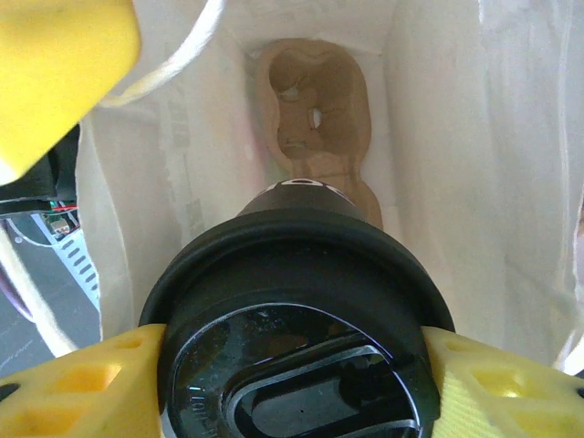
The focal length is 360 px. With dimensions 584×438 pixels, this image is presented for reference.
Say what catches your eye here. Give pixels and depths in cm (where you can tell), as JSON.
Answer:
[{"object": "black-lidded takeout coffee", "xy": [297, 265], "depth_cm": 7.9}, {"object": "open white paper bag", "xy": [456, 137]}, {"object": "pulp carrier", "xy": [314, 109], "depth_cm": 31.5}]

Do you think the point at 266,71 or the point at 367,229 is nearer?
the point at 367,229

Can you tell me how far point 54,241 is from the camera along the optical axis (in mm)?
389

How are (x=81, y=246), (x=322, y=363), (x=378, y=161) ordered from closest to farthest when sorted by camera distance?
(x=322, y=363) → (x=378, y=161) → (x=81, y=246)

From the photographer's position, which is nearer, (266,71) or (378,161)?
(266,71)

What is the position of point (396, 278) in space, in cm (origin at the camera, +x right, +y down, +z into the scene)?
(2.6, 1.5, 8.8)

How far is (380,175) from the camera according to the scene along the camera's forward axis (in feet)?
1.07

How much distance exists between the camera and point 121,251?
4.57 inches

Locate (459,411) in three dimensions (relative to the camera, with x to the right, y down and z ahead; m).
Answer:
(0.034, 0.039, 0.072)

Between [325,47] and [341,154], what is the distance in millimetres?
85

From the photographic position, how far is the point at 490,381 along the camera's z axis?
6.5cm

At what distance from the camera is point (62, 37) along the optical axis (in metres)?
0.06

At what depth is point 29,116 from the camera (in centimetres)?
6.2

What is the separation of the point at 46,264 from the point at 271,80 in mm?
325

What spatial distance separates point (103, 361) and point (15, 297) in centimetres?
43.5

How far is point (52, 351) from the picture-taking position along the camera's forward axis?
0.41 m

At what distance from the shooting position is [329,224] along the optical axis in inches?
3.31

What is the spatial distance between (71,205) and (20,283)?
0.390 ft
